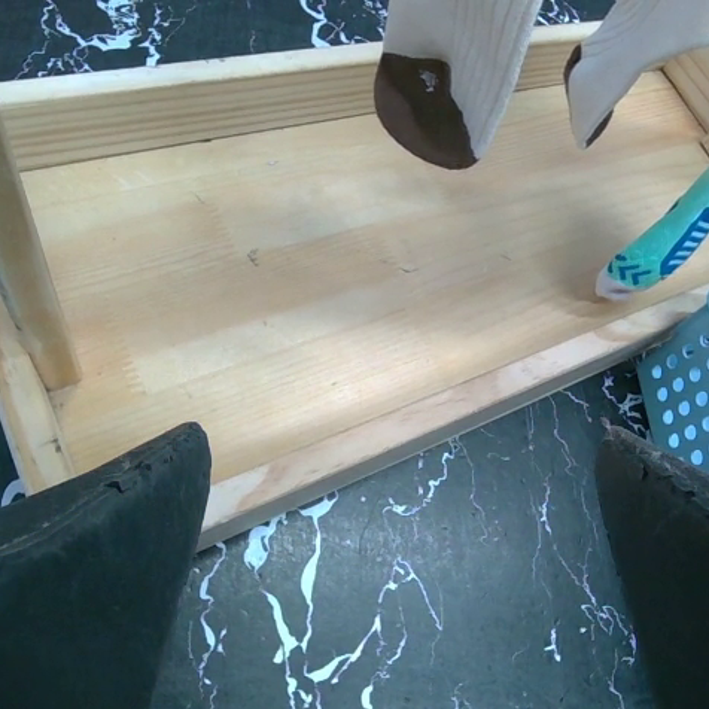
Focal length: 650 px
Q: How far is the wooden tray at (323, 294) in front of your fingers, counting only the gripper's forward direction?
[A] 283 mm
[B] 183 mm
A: [B] 183 mm
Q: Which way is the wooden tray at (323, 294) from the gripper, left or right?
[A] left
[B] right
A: [A] left
